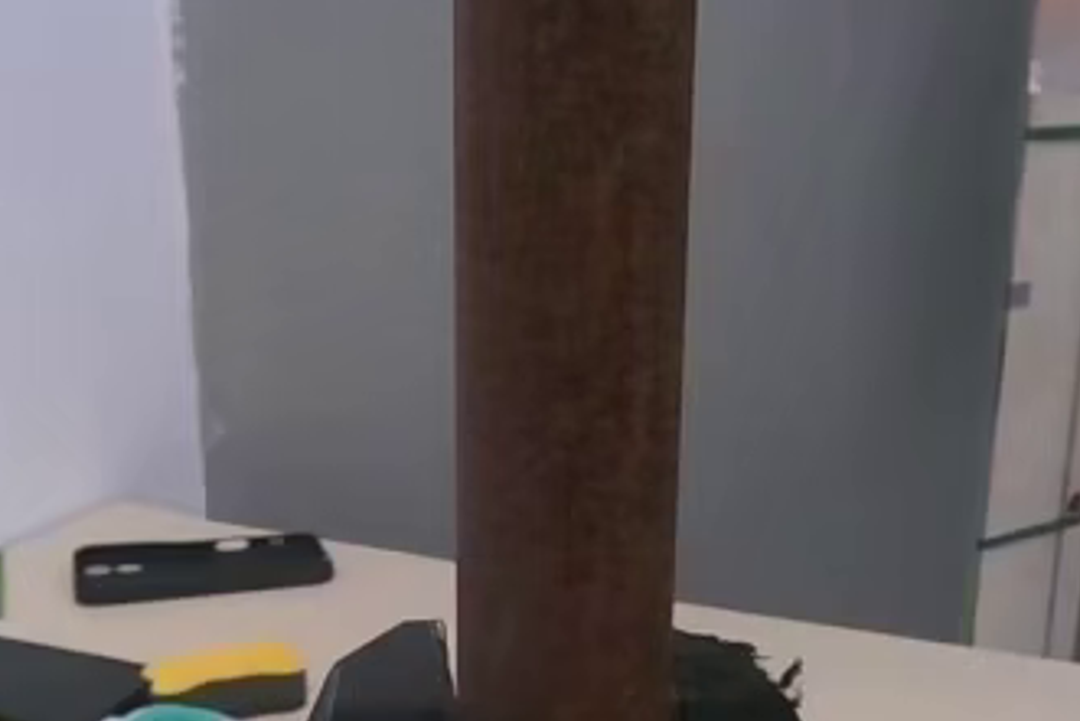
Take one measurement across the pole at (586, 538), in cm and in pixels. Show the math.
Real size ≈ 1.1 cm
Edges: (461, 538), (673, 538)
Size in the image = 673 − 461 = 212 px
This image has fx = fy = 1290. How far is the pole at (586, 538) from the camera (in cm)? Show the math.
Depth = focal length × real size ÷ size in the image = 1290 × 1.1 ÷ 212 = 6.7 cm
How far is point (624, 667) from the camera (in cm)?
7.0
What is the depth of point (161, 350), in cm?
84.4
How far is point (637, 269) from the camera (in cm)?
6.5
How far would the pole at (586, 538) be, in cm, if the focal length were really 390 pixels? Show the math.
Depth = focal length × real size ÷ size in the image = 390 × 1.1 ÷ 212 = 2.0 cm
